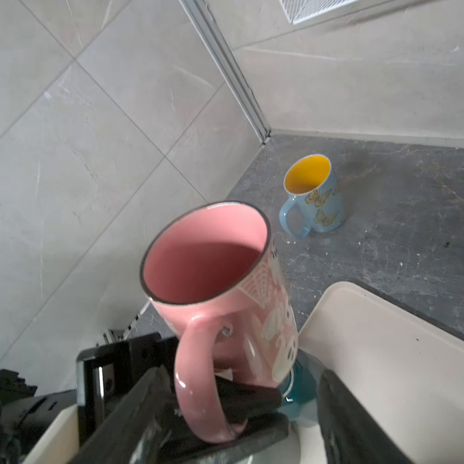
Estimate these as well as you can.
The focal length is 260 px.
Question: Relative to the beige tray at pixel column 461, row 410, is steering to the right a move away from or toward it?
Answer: toward

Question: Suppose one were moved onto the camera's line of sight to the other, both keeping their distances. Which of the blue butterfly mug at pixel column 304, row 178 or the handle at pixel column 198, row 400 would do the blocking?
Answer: the handle

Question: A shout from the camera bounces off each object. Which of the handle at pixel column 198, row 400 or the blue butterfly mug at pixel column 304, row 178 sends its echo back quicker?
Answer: the handle

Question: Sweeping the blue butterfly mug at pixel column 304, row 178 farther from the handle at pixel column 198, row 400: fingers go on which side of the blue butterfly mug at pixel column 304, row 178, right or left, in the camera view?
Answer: left

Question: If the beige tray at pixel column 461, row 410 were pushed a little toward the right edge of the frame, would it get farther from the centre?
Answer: yes

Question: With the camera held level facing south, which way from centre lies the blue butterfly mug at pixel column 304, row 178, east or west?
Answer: west

